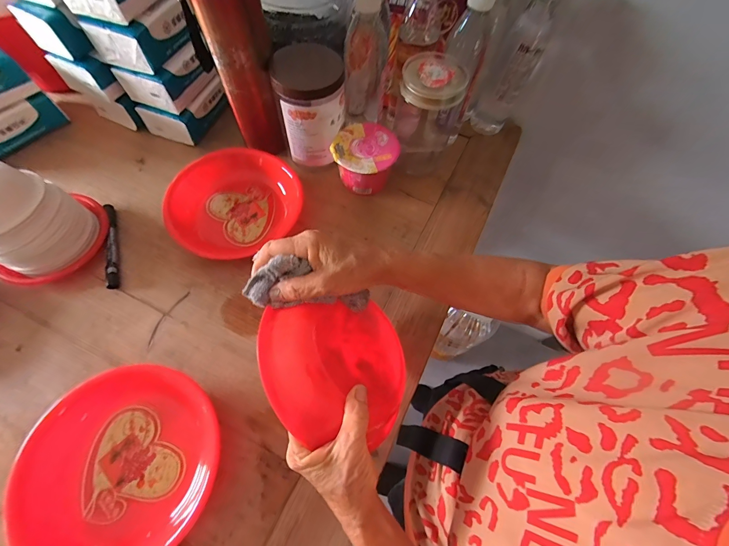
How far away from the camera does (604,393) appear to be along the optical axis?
240 millimetres

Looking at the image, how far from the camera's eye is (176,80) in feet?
1.535

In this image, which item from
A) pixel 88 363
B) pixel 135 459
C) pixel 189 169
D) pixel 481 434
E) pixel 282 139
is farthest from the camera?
pixel 282 139

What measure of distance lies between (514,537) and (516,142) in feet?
2.007

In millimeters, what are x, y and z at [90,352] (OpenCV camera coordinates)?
(-344, 100, 410)

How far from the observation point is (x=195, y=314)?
43.6cm

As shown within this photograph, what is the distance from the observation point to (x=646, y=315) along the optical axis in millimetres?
234

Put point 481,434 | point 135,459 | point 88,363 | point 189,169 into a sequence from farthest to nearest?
point 189,169 > point 88,363 > point 135,459 > point 481,434

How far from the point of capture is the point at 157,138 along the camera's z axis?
0.554m

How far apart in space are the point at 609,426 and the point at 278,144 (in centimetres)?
53.5

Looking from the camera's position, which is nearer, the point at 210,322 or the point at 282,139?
the point at 210,322

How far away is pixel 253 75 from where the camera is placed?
1.427ft

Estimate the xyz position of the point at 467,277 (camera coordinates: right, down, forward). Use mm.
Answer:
(103, 4, 326)

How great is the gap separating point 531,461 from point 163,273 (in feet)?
1.579

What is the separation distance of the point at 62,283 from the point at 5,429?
0.180m

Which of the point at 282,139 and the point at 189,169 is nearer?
the point at 189,169

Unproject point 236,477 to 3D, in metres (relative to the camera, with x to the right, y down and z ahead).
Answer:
(-0.142, 0.228, 0.363)

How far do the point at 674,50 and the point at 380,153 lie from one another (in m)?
0.414

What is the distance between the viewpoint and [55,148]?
0.541 m

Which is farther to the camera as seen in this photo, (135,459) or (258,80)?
(258,80)

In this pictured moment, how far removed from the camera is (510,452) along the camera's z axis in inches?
10.87

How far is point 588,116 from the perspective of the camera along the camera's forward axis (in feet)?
1.856

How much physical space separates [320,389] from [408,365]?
16.7 cm
